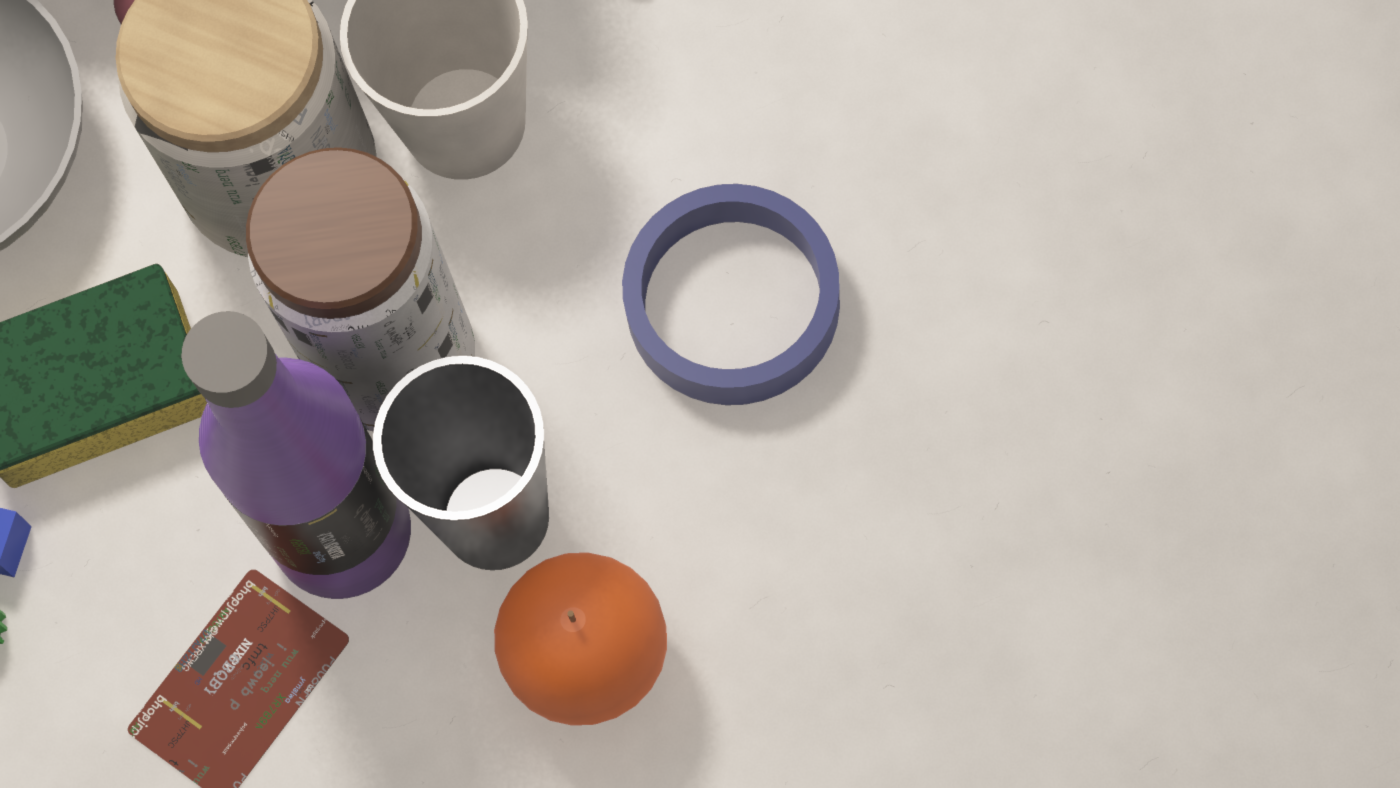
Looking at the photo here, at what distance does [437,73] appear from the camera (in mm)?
1263

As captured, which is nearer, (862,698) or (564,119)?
(862,698)

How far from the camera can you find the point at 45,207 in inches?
47.87

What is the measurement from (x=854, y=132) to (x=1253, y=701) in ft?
0.989

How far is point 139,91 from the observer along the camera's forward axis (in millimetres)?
1132

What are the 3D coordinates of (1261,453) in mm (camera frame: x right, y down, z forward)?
(236, 25, 1193)

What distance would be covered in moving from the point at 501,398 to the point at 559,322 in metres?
0.108

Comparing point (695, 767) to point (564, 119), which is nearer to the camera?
point (695, 767)

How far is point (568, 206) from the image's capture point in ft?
4.087

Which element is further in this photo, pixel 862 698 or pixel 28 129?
pixel 28 129

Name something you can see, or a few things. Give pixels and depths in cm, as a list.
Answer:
- bottle (294, 460): 104.6 cm
- card (238, 684): 118.5 cm

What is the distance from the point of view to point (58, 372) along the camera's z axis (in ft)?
3.937

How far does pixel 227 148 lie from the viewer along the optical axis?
1133 millimetres

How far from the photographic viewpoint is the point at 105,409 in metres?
1.194

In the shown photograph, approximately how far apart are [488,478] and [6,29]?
0.989 feet

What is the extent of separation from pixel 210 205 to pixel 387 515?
0.154m

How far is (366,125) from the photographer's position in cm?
123.1

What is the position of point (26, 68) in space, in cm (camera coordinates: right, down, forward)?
(-30.0, -14.5, 126.6)
